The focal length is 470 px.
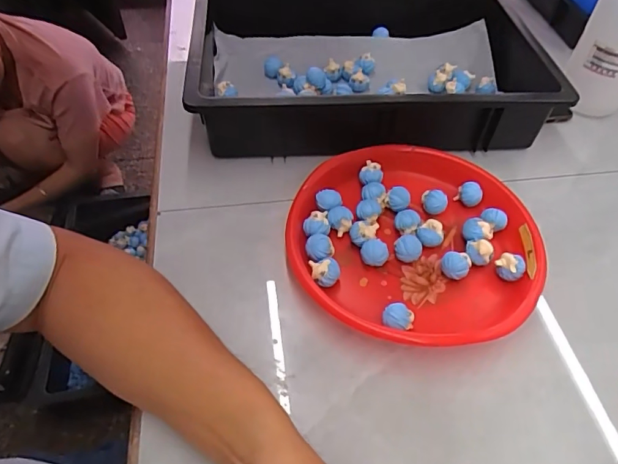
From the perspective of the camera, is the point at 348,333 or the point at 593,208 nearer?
the point at 348,333

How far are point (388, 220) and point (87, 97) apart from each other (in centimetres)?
91.8

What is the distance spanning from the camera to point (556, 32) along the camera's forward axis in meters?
0.79

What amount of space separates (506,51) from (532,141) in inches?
5.82

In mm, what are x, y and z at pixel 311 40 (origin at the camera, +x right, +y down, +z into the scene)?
(5, -289, 697)

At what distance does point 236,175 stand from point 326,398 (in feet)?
0.94

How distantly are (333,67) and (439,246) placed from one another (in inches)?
12.29

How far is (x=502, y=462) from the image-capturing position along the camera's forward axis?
0.36m

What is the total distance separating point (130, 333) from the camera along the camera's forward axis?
0.35 metres

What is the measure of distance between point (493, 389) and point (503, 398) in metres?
0.01

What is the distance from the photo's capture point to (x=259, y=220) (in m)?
0.51

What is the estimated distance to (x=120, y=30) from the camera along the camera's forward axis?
1915mm

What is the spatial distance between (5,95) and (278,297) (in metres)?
0.98

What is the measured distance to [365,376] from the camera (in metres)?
0.41

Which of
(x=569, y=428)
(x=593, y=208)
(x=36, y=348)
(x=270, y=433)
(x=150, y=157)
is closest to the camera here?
(x=270, y=433)

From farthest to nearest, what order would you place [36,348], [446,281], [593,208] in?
[36,348], [593,208], [446,281]

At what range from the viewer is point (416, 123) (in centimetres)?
54.4

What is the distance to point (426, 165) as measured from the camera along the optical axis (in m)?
0.55

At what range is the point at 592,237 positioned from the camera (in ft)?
1.68

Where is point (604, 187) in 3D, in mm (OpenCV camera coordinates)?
(371, -56, 563)

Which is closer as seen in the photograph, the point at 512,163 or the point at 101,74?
the point at 512,163

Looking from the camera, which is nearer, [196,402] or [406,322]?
[196,402]

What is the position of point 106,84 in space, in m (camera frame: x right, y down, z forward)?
(-0.536, -0.393, 1.263)
